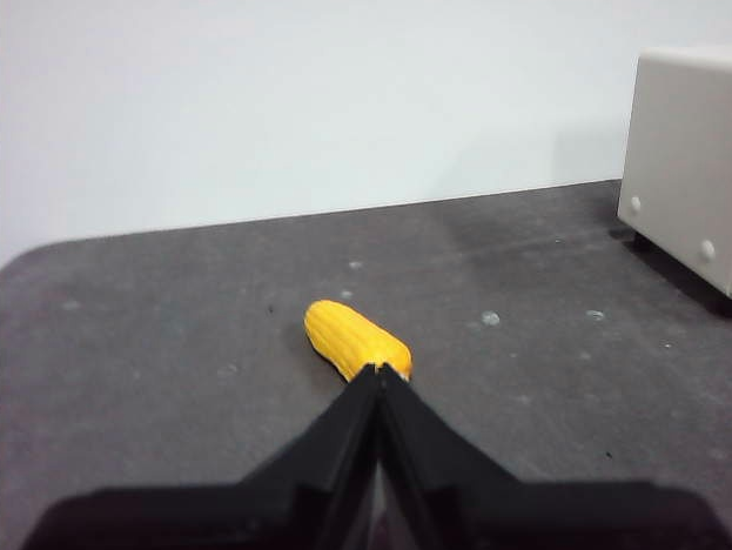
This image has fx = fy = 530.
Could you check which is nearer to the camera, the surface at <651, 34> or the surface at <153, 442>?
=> surface at <153, 442>
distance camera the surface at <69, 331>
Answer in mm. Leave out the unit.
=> 524
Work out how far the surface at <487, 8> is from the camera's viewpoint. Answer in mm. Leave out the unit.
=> 690
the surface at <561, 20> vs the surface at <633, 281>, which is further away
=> surface at <561, 20>
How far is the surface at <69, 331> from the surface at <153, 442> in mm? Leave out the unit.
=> 213
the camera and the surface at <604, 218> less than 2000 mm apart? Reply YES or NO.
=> YES
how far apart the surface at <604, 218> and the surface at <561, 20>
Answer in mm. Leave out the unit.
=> 272
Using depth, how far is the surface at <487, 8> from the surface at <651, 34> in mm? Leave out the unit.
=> 241
